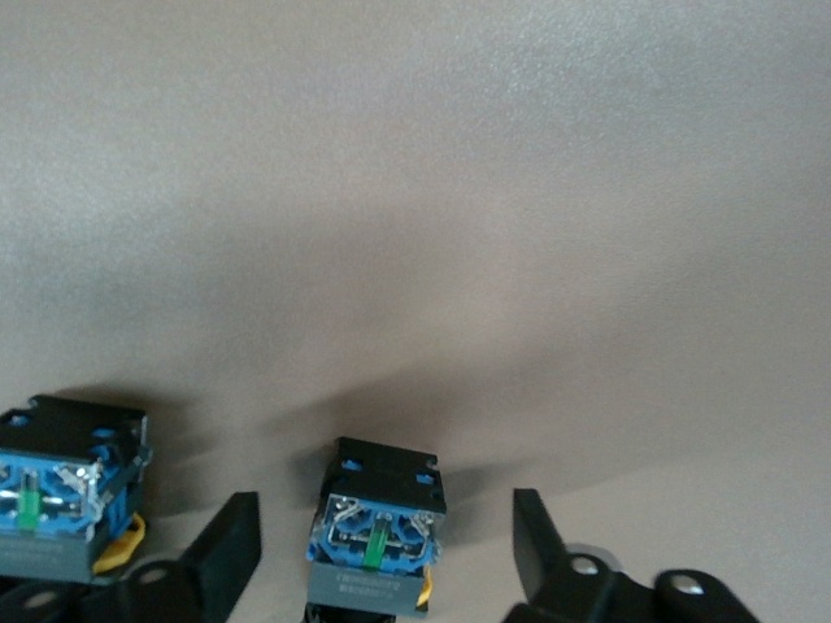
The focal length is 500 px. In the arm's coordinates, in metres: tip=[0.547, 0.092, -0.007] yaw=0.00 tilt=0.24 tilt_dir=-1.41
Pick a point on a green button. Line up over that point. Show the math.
Green button: at (377, 535)
Spot straight below the gripper: (388, 507)
Error right in the image ≈ -0.002 m
Error up in the image ≈ 0.008 m (measured in the arm's xy plane; from this camera angle, the point appears below the landing spot)
Image right, in the arm's axes = (cos(yaw), sin(yaw)) = (cos(0.00), sin(0.00)) = (1.000, 0.000)
Image up, in the arm's axes = (-sin(yaw), cos(yaw)) = (0.000, 1.000)
Move = error right * image right + error up * image up = -0.002 * (1.000, 0.000) + 0.008 * (0.000, 1.000) = (-0.002, 0.008) m
Target = tip + move = (0.547, 0.092) + (-0.002, 0.008) = (0.545, 0.100) m
Length of the move = sqrt((-0.002)^2 + 0.008^2) = 0.008 m
Lined up before the move (within 0.02 m)? 0.008 < 0.02, so yes
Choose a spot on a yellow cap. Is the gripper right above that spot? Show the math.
Yellow cap: at (121, 545)
Spot straight below the gripper: (388, 507)
Error right in the image ≈ -0.077 m
Error up in the image ≈ 0.003 m
Image right, in the arm's axes = (cos(yaw), sin(yaw)) = (cos(0.00), sin(0.00)) = (1.000, 0.000)
Image up, in the arm's axes = (-sin(yaw), cos(yaw)) = (0.000, 1.000)
Move = error right * image right + error up * image up = -0.077 * (1.000, 0.000) + 0.003 * (0.000, 1.000) = (-0.077, 0.003) m
Target = tip + move = (0.547, 0.092) + (-0.077, 0.003) = (0.470, 0.095) m
Length of the move = sqrt((-0.077)^2 + 0.003^2) = 0.077 m
Lined up (within 0.02 m)? 0.077 >= 0.02, so no
